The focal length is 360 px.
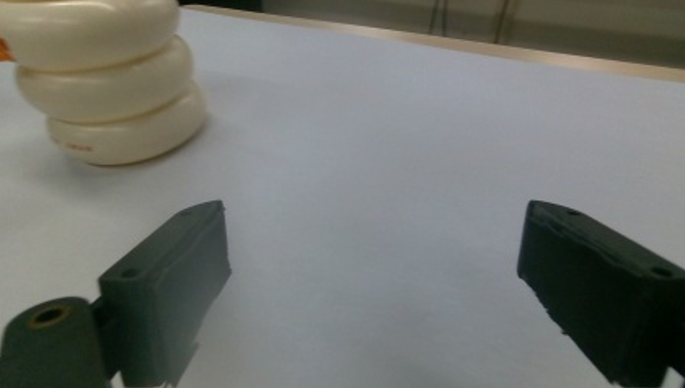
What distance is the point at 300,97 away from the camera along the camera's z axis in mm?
306

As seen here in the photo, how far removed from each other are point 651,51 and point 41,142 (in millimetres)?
1625

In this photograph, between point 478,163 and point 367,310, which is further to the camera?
point 478,163

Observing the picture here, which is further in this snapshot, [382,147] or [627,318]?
[382,147]

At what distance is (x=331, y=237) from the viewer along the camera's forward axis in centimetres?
18.5

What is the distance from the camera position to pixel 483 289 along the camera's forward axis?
0.522 feet

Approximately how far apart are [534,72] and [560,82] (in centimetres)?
2.6

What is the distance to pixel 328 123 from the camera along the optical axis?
0.891ft

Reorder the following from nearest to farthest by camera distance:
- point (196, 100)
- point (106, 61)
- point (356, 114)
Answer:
1. point (106, 61)
2. point (196, 100)
3. point (356, 114)

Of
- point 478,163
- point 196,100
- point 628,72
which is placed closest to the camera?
point 478,163

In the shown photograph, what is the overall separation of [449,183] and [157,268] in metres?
0.181

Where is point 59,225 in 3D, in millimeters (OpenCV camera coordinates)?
(-158, 18, 196)

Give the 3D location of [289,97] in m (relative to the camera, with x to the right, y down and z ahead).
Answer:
(-0.046, -0.084, 0.306)

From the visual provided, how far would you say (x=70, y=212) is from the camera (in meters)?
0.204

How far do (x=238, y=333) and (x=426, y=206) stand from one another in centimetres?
11.7

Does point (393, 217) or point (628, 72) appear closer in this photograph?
point (393, 217)

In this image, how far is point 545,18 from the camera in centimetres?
124.5

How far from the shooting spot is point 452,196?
8.10 inches

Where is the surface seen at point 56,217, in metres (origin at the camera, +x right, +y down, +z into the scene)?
(-0.164, 0.014, 0.202)

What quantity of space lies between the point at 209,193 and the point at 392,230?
112 millimetres

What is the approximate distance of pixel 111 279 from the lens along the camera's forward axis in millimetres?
61

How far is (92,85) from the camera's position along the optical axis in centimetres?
19.6

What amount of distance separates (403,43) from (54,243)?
36.3cm
